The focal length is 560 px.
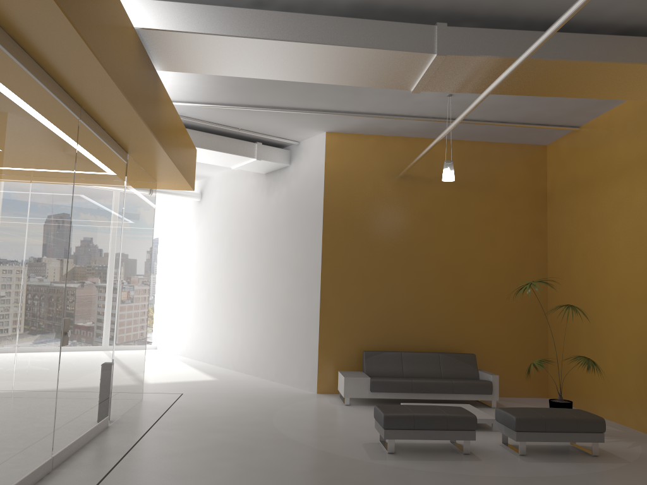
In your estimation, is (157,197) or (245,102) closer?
(245,102)

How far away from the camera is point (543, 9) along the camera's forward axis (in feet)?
18.2

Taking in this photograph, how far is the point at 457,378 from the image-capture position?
9.09 meters

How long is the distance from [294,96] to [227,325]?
19.6 ft

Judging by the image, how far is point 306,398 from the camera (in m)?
8.92

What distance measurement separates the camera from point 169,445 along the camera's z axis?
5.85 m

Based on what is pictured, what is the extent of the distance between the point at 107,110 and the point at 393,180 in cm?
561

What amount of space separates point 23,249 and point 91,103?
1.63 m

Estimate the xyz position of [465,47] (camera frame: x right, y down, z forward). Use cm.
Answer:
(140, -193, 554)

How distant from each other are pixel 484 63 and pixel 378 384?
485 centimetres

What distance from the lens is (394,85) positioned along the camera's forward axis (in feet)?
20.9

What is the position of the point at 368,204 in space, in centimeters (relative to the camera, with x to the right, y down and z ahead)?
(78, -67, 977)

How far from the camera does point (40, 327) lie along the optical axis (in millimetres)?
4554

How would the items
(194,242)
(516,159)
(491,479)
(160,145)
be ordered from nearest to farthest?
(491,479) → (160,145) → (516,159) → (194,242)

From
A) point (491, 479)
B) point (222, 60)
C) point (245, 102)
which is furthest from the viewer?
point (245, 102)

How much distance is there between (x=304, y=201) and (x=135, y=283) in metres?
3.67

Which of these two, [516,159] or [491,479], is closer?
[491,479]

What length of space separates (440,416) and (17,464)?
3.90 meters

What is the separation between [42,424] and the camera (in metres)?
4.67

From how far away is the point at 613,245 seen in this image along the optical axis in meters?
8.06

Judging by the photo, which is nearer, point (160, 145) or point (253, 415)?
point (160, 145)

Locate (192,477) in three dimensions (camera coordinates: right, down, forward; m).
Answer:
(-1.14, 2.04, 4.86)

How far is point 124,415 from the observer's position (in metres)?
7.23
